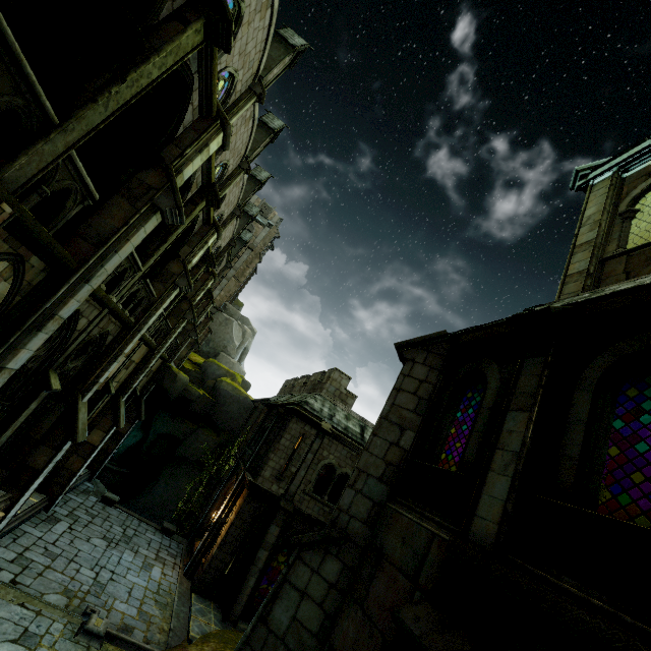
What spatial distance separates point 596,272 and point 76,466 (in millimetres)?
21341

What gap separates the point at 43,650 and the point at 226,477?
15.7 metres

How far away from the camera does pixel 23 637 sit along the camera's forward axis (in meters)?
6.72

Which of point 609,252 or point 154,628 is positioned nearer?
point 609,252

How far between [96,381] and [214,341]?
2679 centimetres

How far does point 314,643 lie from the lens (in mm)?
4930

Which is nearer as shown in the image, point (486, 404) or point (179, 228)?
point (486, 404)

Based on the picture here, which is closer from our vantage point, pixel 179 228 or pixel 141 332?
pixel 179 228

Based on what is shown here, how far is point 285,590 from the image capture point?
214 inches

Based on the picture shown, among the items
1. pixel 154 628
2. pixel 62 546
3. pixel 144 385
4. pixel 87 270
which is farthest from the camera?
pixel 144 385

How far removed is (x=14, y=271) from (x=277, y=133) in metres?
22.8

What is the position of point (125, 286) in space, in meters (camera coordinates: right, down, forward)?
(-6.24, -1.22, 10.16)

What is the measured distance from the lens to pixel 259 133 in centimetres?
2295

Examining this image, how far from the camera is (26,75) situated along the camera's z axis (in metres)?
4.07

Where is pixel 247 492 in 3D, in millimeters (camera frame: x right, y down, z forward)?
(-4094, 8803, 17125)

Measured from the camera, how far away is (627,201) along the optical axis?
686 centimetres

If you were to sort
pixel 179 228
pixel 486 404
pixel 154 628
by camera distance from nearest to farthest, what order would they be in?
pixel 486 404
pixel 179 228
pixel 154 628

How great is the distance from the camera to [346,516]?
5738mm

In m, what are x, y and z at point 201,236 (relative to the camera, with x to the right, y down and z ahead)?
(-5.38, -3.88, 14.17)

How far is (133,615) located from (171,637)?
1619mm

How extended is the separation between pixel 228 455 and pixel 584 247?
1008 inches

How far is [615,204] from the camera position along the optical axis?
7.07 metres

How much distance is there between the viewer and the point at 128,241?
7672 millimetres
